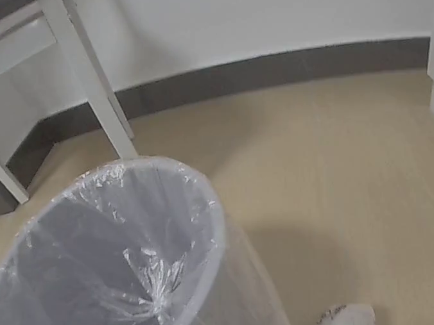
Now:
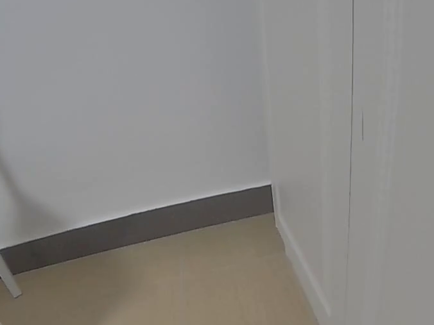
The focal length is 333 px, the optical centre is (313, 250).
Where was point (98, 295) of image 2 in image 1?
[225, 135]
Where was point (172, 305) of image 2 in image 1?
[312, 145]
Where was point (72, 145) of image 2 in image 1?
out of view
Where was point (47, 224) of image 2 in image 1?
[168, 64]
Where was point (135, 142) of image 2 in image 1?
out of view
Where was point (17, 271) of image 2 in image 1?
[131, 116]
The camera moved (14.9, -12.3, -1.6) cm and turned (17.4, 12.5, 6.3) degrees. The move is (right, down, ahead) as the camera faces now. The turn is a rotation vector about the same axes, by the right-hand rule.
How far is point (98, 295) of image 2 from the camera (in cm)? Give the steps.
In image 1: (225, 135)
Lens distortion: too large to triangulate
Depth by eye ≈ 72.2 cm
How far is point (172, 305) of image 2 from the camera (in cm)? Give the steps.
In image 1: (312, 145)
Lens distortion: too large to triangulate
Depth by eye ≈ 70.1 cm
